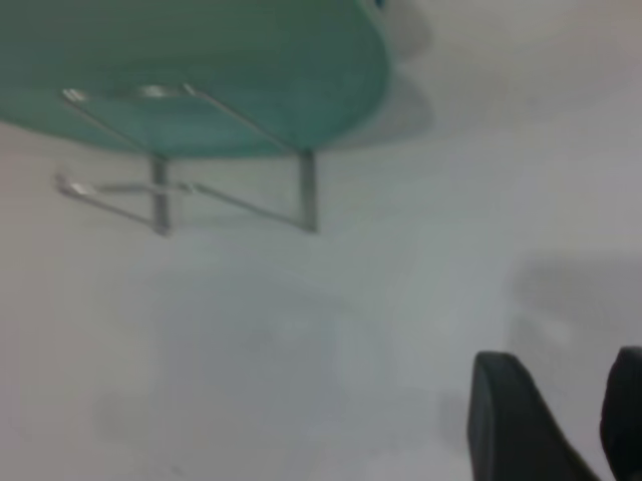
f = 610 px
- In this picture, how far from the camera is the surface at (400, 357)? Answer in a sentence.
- Measured from the camera, the surface at (400, 357) is 29.6 centimetres away.
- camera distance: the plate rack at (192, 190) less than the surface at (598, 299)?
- nope
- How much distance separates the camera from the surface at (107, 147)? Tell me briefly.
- The depth at the surface at (107, 147) is 32.3 centimetres.
